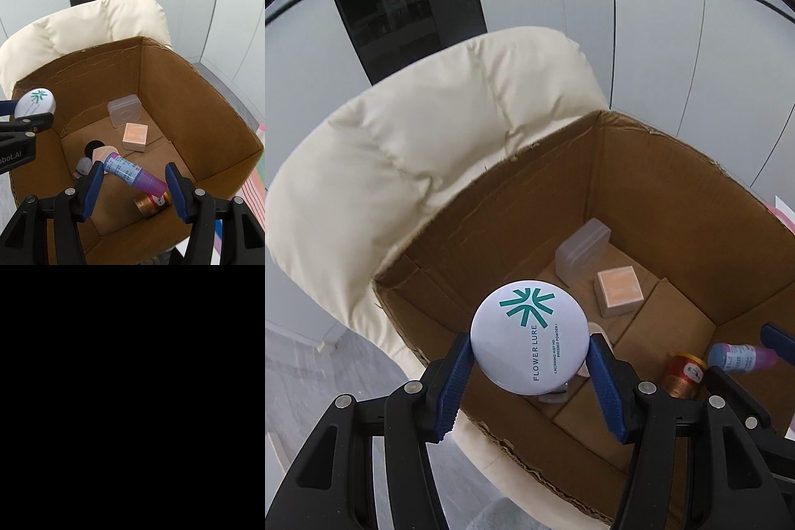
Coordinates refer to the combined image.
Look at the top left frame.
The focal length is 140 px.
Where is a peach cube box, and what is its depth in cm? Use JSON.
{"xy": [135, 136], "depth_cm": 31.0}
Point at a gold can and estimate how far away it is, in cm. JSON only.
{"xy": [152, 203], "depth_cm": 23.4}
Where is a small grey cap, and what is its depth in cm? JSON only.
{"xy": [83, 165], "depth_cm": 30.3}
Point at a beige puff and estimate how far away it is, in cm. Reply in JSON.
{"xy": [101, 153], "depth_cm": 30.8}
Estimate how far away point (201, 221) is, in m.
0.050
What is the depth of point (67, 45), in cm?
28.9
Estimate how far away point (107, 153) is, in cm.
31.1
